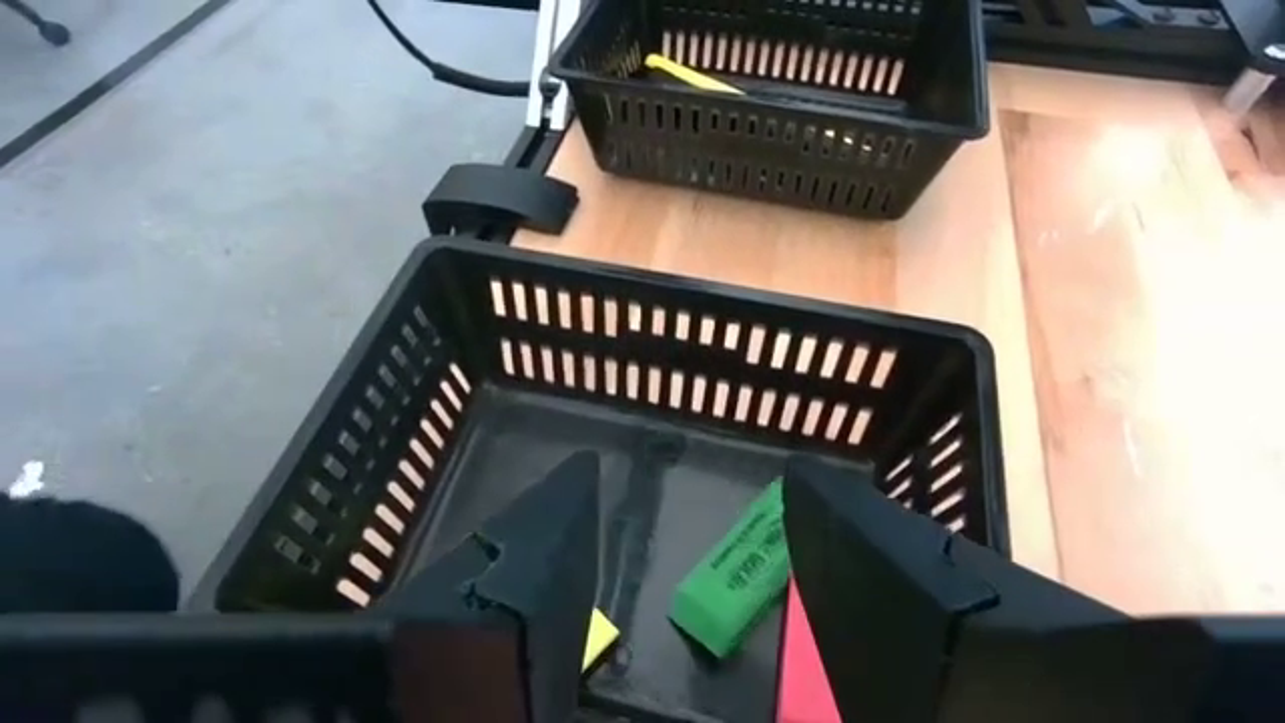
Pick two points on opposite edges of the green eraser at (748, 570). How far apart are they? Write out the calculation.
Real span ≈ 2.2 cm
Opposite edges: (717, 543), (780, 599)
Span in pixels = sqrt((780 - 717)^2 + (599 - 543)^2) = 84 px
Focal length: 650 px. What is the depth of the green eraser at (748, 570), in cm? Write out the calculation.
Depth = focal length * real span / span in pixels = 650 * 2.2 / 84 = 17.0 cm
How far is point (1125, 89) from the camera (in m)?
0.320
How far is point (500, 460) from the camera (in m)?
0.205
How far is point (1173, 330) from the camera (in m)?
0.232
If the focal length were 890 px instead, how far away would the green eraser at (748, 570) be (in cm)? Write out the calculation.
Depth = focal length * real span / span in pixels = 890 * 2.2 / 84 = 23.3 cm
